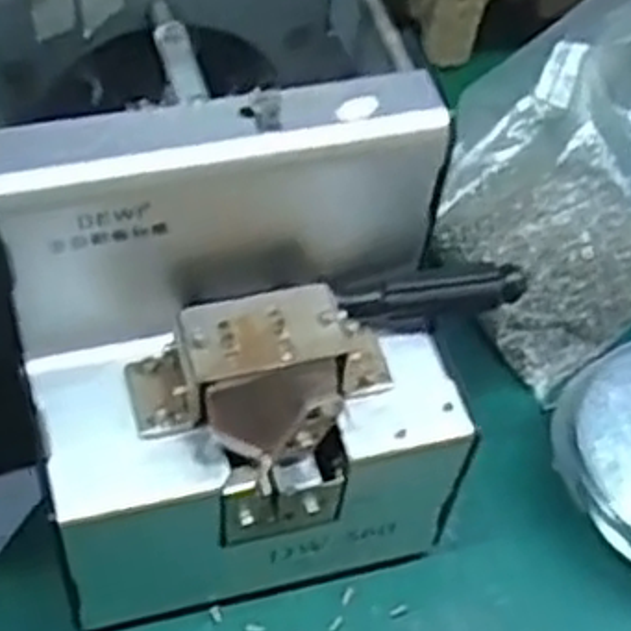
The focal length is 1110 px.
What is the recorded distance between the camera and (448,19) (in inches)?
21.29

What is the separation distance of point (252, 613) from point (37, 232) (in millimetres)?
151

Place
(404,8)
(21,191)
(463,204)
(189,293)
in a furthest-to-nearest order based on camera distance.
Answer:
(404,8) > (463,204) > (189,293) > (21,191)

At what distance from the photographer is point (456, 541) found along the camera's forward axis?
38.6 cm

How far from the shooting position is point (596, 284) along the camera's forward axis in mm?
446

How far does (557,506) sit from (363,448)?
0.115 meters

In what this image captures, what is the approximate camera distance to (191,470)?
308mm

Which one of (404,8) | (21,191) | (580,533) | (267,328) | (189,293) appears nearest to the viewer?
(21,191)

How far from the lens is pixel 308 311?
31.1 centimetres

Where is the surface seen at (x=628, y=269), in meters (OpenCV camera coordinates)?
(0.125, -0.018, 0.454)

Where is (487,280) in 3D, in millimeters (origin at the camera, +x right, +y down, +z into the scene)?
(51, -10, 336)

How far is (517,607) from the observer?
0.372 metres

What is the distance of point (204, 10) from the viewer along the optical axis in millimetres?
358

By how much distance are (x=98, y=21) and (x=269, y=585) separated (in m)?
0.186

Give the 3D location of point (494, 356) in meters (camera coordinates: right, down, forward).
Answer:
(0.070, 0.016, 0.438)

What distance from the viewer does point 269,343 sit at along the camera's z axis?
30.6 cm

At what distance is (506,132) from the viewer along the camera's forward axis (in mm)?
473

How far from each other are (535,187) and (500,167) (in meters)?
0.017

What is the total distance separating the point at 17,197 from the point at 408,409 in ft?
0.409

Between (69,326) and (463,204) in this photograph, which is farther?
(463,204)

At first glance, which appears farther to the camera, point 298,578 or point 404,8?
point 404,8

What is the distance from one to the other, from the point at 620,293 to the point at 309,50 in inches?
6.44
